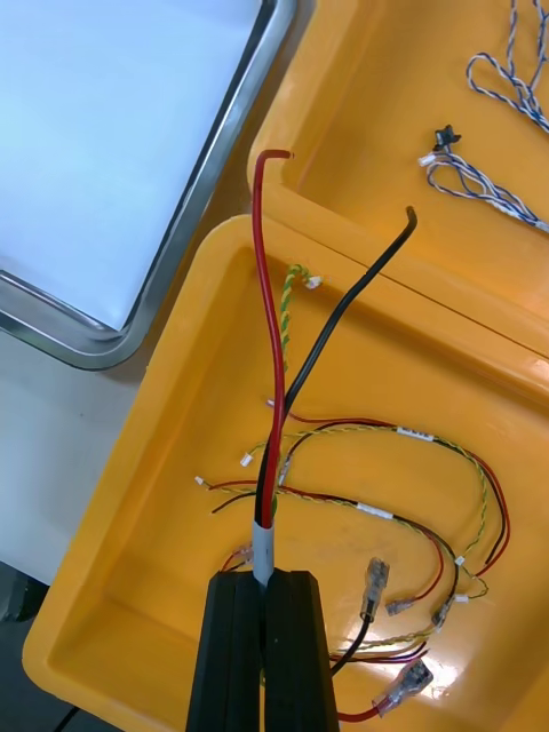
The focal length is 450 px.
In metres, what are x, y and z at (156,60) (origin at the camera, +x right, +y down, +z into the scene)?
(-0.063, -0.179, 0.261)

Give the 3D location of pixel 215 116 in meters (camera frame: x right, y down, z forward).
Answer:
(-0.029, -0.146, 0.263)

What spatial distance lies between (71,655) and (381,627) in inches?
8.11

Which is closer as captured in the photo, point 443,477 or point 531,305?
point 531,305

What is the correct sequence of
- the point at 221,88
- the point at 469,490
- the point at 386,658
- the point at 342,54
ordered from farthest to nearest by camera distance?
the point at 386,658, the point at 469,490, the point at 221,88, the point at 342,54

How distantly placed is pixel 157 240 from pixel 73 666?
0.269 metres

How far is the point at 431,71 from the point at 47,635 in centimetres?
39.4

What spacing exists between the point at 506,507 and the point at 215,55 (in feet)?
1.077

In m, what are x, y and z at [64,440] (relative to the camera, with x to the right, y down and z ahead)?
(-0.141, 0.053, 0.316)

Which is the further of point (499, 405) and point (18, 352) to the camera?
point (18, 352)

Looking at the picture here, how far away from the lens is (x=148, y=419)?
9.18 inches

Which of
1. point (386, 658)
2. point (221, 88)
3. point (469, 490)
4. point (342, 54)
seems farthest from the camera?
point (386, 658)

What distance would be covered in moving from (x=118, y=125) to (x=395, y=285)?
0.632 ft

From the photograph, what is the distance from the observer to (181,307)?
0.724 ft

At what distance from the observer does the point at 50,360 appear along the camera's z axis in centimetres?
30.6

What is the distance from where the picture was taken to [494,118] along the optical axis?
0.250 metres

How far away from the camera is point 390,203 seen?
0.264 metres

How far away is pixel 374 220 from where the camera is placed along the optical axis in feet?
0.877

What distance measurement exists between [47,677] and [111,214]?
285mm

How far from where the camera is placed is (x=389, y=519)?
0.299m

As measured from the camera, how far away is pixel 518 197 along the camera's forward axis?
0.839ft

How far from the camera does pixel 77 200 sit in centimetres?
28.0

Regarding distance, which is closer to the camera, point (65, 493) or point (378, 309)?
point (378, 309)
